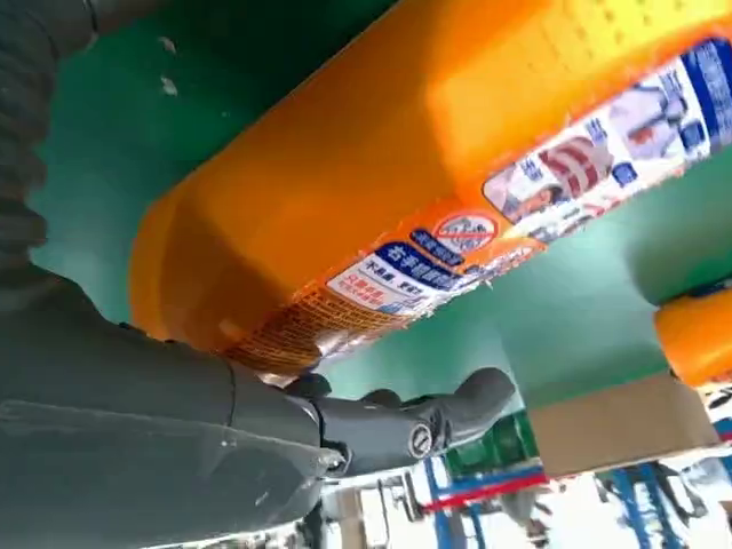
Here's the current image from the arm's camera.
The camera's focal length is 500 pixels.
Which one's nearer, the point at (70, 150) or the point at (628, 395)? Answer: The point at (70, 150).
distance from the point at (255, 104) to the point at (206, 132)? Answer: Around 2.1 centimetres.
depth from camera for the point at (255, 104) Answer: Around 16.2 centimetres.
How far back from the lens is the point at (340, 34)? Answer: Around 14.2 centimetres.
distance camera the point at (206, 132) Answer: Around 16.9 centimetres.
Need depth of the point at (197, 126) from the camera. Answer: Around 16.7 centimetres.
